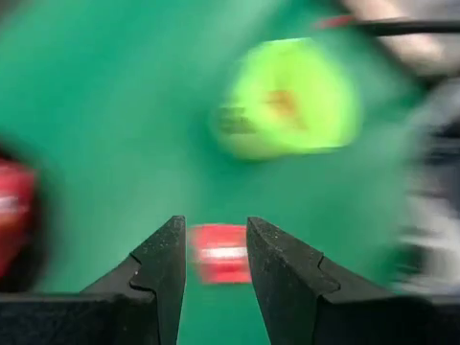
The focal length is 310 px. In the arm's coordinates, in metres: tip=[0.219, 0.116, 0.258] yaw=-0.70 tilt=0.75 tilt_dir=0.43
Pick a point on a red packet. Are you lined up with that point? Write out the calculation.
Red packet: at (219, 239)
Spot straight below the gripper: (112, 261)
Gap right in the picture: about 0.133 m
Gap up in the picture: about 0.030 m
Picture right, in the arm's axes = (cos(yaw), sin(yaw)) = (cos(-0.70), sin(-0.70)) = (0.765, -0.644)
Picture up, in the arm's axes = (-sin(yaw), cos(yaw)) = (0.644, 0.765)
Move = gap right * picture right + gap up * picture up = 0.133 * (0.765, -0.644) + 0.030 * (0.644, 0.765) = (0.121, -0.063) m
Target = tip + move = (0.219, 0.116) + (0.121, -0.063) = (0.340, 0.053) m
Distance to move = sqrt(0.121^2 + (-0.063)^2) = 0.136 m
Lined up (within 0.02 m)? 0.136 >= 0.02, so no
